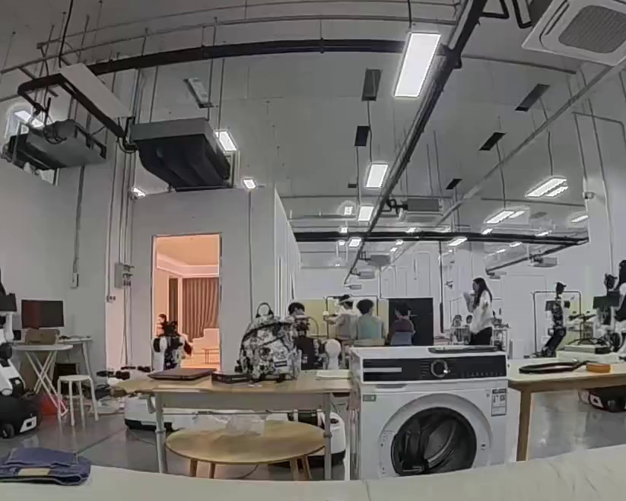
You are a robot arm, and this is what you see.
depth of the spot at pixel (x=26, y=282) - 4.97 meters.
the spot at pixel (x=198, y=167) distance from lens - 6.06 meters.
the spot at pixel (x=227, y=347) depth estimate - 6.39 meters.
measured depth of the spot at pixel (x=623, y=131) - 6.04 meters.
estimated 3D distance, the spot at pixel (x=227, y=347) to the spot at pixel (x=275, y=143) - 4.88 meters.
